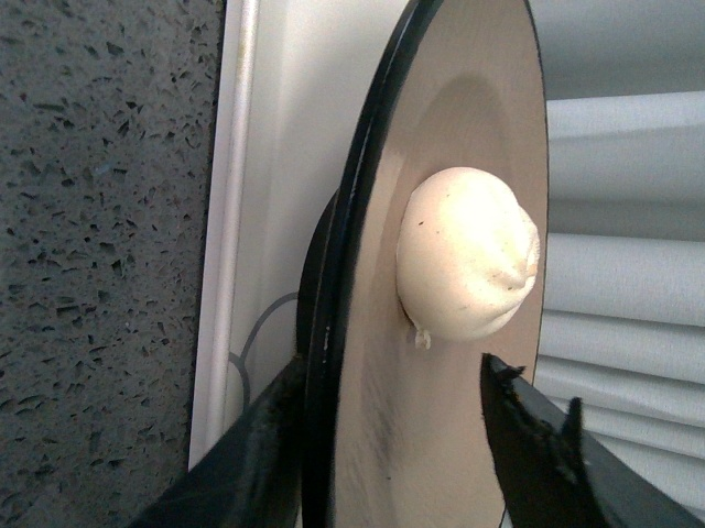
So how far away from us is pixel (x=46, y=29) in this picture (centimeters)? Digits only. 7.5
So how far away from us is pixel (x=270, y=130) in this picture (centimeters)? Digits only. 11.7
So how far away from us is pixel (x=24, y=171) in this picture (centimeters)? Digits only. 7.3
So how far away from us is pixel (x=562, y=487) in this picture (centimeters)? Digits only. 6.7
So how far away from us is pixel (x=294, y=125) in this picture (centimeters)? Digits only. 12.6
